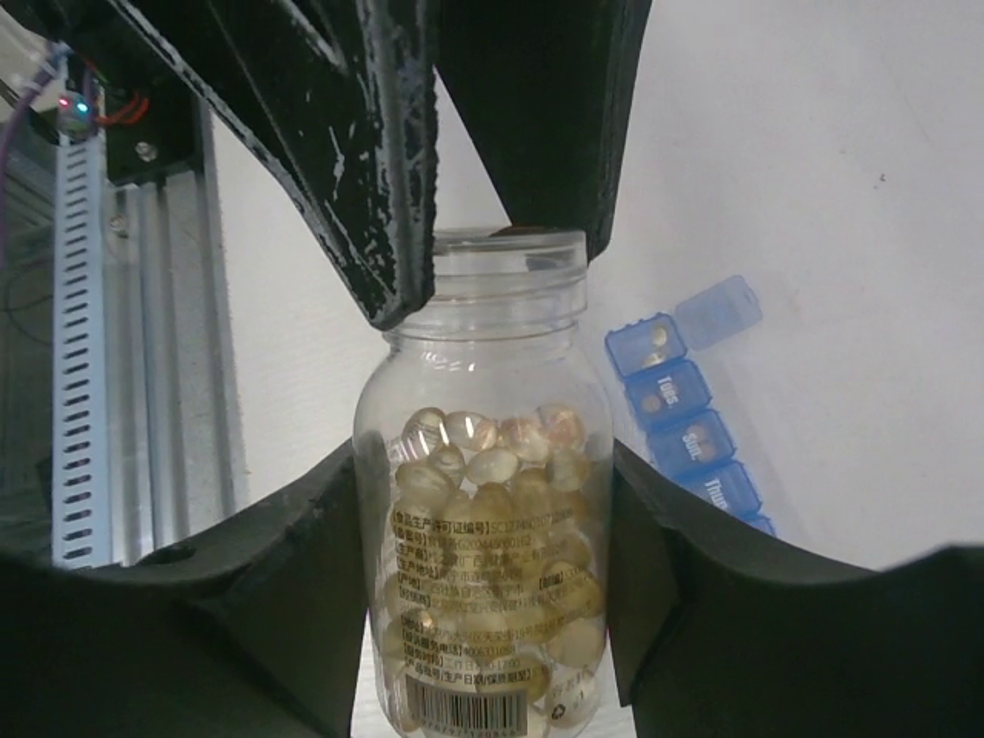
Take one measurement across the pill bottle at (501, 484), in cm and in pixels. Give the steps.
Actual size ~ 4.7 cm
Opposite edges: (359, 484), (609, 484)
Size in the image = 609 - 359 = 250 px
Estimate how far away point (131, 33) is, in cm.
40.9
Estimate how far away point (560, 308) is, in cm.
10.2
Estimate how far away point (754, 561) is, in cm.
7.1
